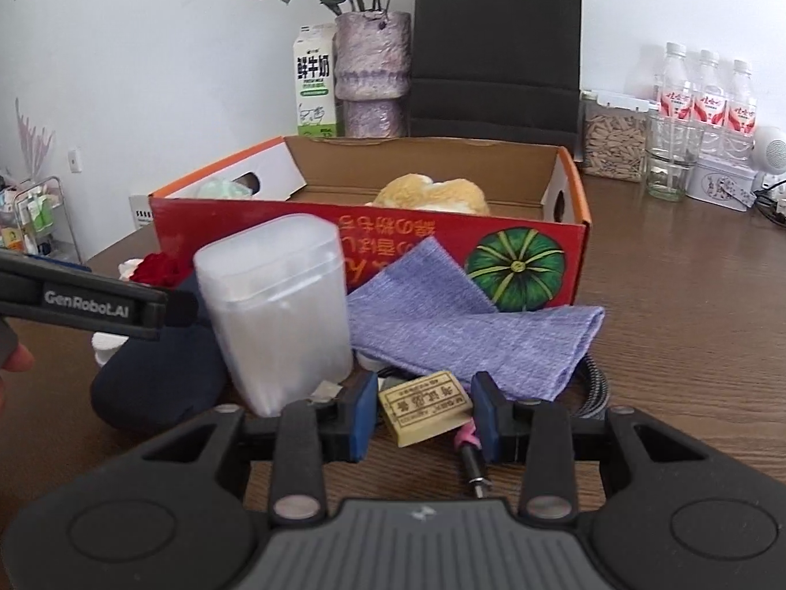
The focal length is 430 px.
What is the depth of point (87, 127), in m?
1.05
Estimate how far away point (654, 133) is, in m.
0.52
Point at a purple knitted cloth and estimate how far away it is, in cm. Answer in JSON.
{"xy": [419, 317], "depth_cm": 24.2}
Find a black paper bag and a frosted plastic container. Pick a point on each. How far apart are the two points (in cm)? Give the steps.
Black paper bag: pixel (496, 51), depth ~ 55.3 cm
Frosted plastic container: pixel (272, 283), depth ~ 16.8 cm
Difference across the image ~ 36.9 cm
Depth difference = 55.3 - 16.8 = 38.5 cm
Total distance = sqrt(difference across the image**2 + depth difference**2) = sqrt(36.9**2 + 38.5**2) = 53.3 cm
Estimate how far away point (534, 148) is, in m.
0.42
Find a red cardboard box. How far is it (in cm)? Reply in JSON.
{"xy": [525, 254], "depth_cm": 24.5}
